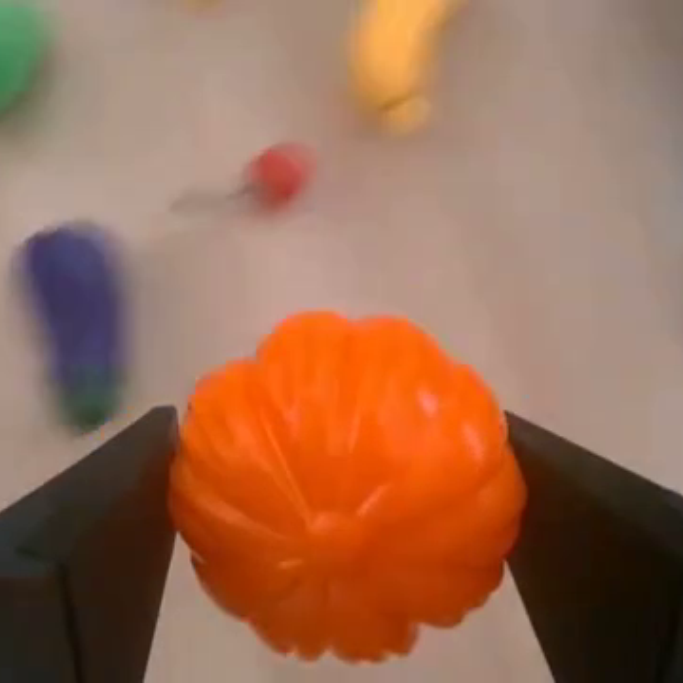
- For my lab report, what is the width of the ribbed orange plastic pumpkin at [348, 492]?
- 47 millimeters
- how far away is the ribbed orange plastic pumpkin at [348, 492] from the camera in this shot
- 75 millimeters
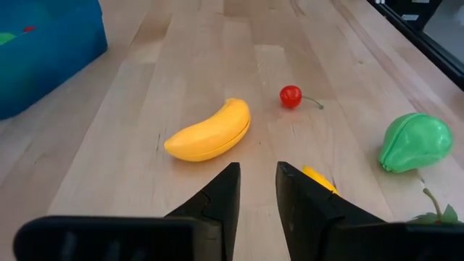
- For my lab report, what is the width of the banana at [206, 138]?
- 34 millimeters
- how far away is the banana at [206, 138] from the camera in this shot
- 204 millimeters
